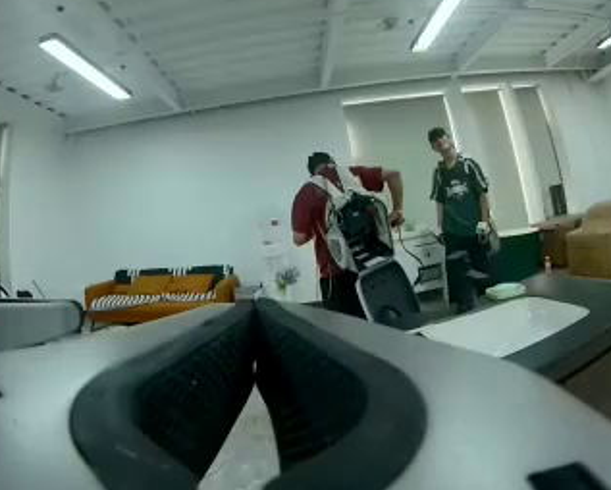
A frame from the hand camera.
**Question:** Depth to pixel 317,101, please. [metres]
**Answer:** 3.544 metres or so.

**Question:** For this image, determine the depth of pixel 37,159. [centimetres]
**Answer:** I'd estimate 278.5 centimetres.

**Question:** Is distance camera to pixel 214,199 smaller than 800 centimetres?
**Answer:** yes

